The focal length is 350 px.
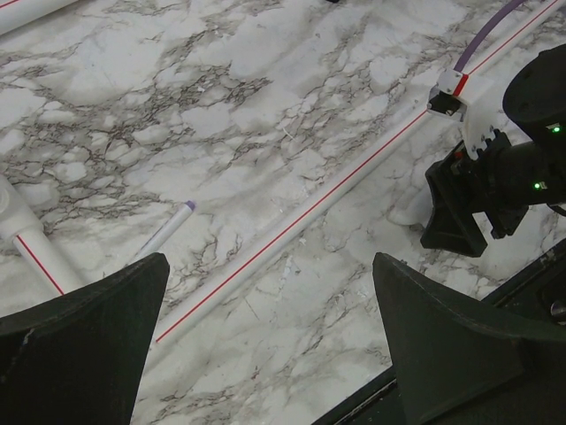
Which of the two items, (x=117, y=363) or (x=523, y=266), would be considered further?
(x=523, y=266)

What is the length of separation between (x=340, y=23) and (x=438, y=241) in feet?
1.102

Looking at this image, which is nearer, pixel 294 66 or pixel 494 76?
pixel 294 66

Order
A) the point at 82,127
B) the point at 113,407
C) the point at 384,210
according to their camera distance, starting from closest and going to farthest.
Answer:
1. the point at 113,407
2. the point at 82,127
3. the point at 384,210

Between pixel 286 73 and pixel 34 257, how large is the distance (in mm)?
353

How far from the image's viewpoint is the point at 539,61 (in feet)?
0.759

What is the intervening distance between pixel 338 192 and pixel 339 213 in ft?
0.101

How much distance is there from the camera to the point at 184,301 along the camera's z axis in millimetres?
354

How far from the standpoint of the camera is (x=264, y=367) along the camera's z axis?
1.211 ft

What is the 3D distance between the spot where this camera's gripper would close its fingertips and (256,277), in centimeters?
24.5

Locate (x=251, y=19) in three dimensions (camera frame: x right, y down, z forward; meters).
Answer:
(-0.046, -0.264, 0.462)

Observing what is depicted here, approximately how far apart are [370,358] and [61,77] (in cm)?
47.7

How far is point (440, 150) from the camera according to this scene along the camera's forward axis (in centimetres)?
48.0

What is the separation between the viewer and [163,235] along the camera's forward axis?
37.2cm

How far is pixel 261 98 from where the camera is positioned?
17.27 inches

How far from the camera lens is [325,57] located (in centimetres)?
47.3

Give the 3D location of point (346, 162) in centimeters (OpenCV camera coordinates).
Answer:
(7.7, -7.0, 44.4)

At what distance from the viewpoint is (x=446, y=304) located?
0.088 meters

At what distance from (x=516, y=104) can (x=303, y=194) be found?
0.237 metres

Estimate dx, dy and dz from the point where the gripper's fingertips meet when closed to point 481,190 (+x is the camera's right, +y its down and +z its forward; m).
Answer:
(0.183, -0.042, 0.162)

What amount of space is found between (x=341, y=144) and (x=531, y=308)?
1.093 ft

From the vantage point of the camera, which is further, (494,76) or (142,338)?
(494,76)

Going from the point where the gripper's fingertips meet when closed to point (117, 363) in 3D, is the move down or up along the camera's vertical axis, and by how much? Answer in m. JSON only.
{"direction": "down", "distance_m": 0.026}

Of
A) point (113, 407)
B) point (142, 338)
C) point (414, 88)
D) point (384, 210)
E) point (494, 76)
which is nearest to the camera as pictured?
point (113, 407)

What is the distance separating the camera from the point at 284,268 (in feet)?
1.303

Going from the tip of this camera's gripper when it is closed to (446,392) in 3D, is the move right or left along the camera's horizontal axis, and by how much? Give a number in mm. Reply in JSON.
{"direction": "right", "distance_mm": 45}

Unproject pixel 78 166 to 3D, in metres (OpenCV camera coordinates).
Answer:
(-0.226, -0.055, 0.373)
